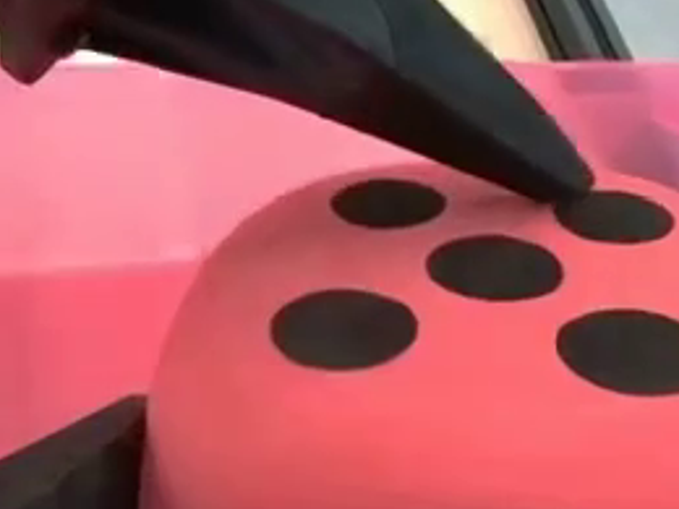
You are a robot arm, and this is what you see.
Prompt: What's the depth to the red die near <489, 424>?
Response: ~0.082 m

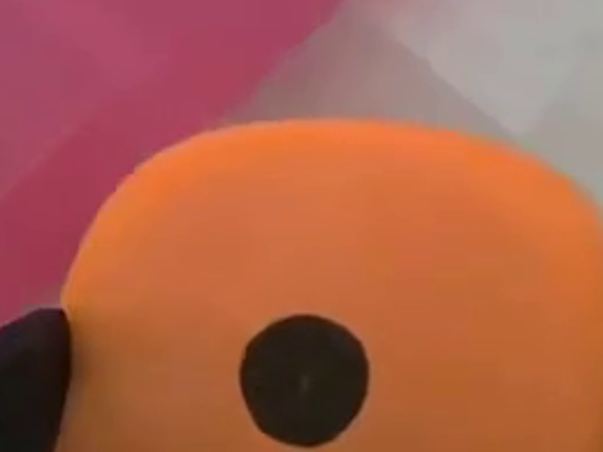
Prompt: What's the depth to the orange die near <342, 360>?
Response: ~0.116 m

